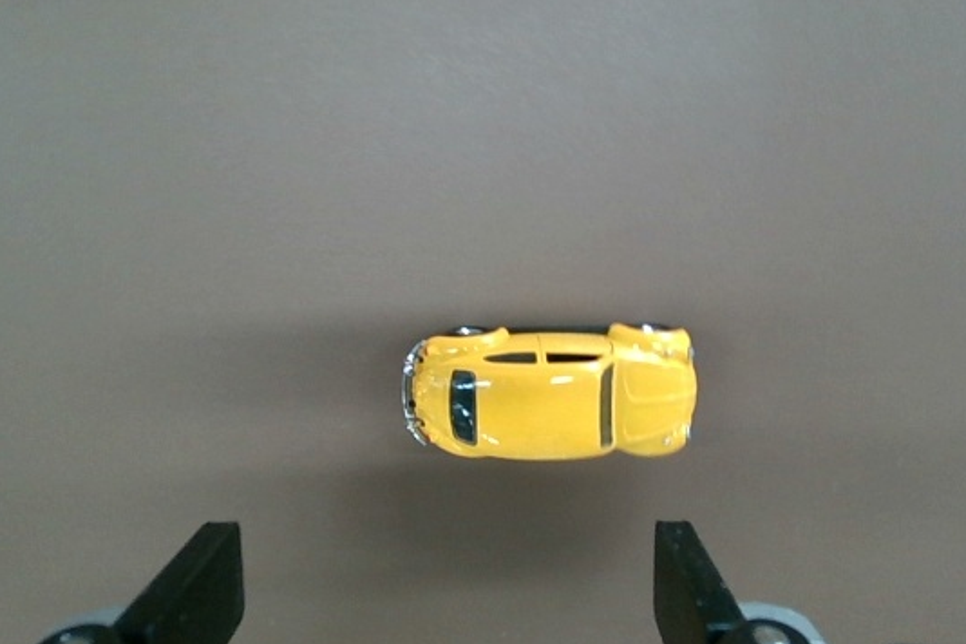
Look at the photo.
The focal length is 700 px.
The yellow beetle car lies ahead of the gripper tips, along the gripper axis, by 8 centimetres.
